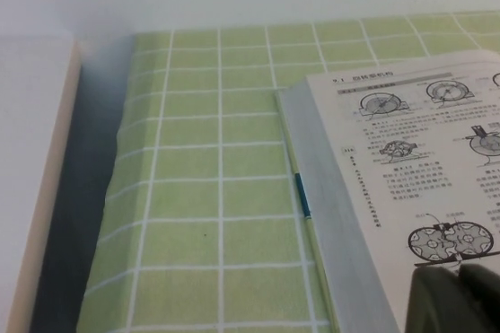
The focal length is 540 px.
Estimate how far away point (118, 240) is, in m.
0.347
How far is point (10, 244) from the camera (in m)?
0.350
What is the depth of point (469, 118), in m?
0.386
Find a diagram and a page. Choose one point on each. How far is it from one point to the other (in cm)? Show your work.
Diagram: at (376, 103), depth ≈ 42.0 cm
Page: at (427, 135), depth ≈ 38.0 cm
Difference across the image ≈ 3.7 cm
Depth difference = 42.0 − 38.0 = 4.0 cm
Straight-line distance = √(difference across the image² + depth difference²) = √(3.7² + 4.0²) = 5.4 cm
